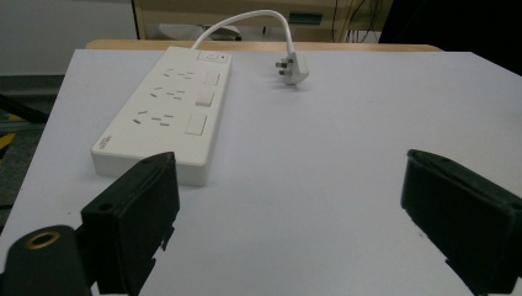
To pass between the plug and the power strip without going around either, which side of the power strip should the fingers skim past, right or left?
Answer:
right
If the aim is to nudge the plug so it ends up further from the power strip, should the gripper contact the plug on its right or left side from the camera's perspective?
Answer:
left
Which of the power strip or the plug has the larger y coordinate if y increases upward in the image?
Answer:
the plug
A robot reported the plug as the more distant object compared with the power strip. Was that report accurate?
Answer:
yes
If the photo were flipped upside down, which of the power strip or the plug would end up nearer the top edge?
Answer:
the power strip
